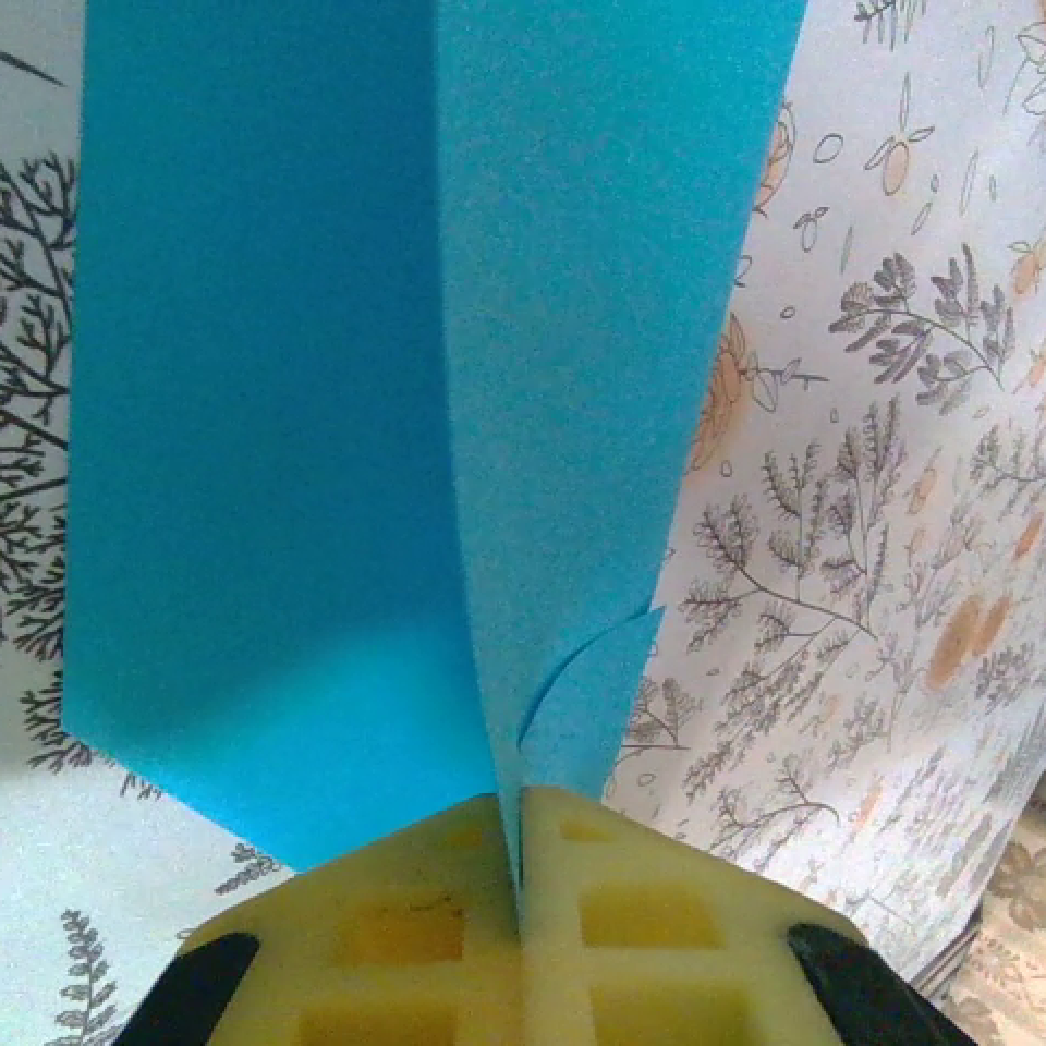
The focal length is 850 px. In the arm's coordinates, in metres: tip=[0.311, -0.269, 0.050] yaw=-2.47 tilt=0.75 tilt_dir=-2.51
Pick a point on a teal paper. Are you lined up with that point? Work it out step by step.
Teal paper: pixel (273, 643)
Spot straight below the gripper: (352, 696)
Offset right in the image ≈ -0.013 m
Offset up in the image ≈ 0.019 m
Image right, in the arm's axes = (cos(yaw), sin(yaw)) = (cos(-2.47), sin(-2.47)) = (-0.783, -0.622)
Image up, in the arm's axes = (-sin(yaw), cos(yaw)) = (0.622, -0.783)
Move = offset right × image right + offset up × image up = -0.013 × (-0.783, -0.622) + 0.019 × (0.622, -0.783) = (0.022, -0.007) m
Target = tip + move = (0.311, -0.269) + (0.022, -0.007) = (0.333, -0.276) m
Length of the move = √(0.022² + (-0.007)²) = 0.023 m
Lined up (within 0.02 m)? 0.023 ≥ 0.02, so no
